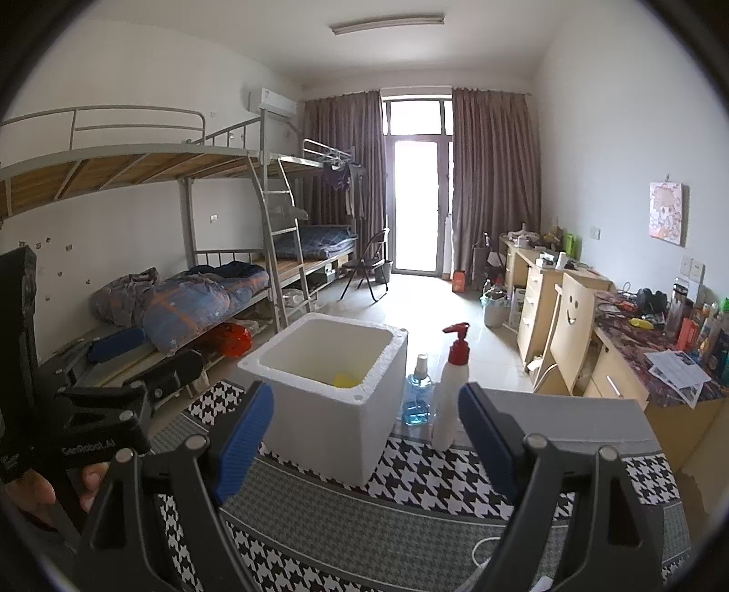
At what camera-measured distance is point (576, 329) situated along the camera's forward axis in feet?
2.924

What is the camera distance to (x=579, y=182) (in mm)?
1709

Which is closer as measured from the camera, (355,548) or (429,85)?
(355,548)

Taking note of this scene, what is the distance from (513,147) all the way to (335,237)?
2.673 m

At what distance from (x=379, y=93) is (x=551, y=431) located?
13.671 feet

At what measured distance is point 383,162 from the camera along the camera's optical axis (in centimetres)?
340.1

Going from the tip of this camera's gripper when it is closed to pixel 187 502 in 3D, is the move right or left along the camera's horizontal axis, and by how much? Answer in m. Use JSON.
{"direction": "left", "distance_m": 0.045}

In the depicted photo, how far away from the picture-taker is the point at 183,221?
83.41 inches

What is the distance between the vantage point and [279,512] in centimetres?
27.3

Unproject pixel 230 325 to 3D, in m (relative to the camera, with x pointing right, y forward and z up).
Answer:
(-0.997, 1.904, -0.111)

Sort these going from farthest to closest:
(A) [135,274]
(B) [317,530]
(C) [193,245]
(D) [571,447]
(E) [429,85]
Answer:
(E) [429,85], (C) [193,245], (A) [135,274], (D) [571,447], (B) [317,530]

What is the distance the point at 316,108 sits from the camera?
10.921 ft

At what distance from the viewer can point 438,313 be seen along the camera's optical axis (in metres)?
2.740

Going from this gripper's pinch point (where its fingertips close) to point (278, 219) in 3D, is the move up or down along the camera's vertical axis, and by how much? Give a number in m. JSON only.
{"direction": "up", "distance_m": 0.742}

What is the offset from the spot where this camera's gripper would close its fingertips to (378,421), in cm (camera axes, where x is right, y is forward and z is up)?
(1.5, 18.6, -9.5)

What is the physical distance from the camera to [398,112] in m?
3.224

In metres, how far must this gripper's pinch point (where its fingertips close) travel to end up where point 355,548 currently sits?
0.257

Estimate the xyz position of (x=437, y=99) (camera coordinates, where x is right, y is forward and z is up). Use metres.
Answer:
(1.005, 2.965, 2.930)

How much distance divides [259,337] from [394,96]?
356.7cm

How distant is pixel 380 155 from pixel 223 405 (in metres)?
3.710

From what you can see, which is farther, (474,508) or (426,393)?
(426,393)

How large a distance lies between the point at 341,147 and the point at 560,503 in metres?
4.161

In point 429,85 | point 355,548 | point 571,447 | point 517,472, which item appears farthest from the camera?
point 429,85

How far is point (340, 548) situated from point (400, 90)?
4.330 m

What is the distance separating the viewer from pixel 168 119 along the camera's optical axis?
62.64 inches

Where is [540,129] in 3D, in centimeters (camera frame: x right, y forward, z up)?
(224.1, 248.3, 231.9)

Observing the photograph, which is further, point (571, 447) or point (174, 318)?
point (174, 318)
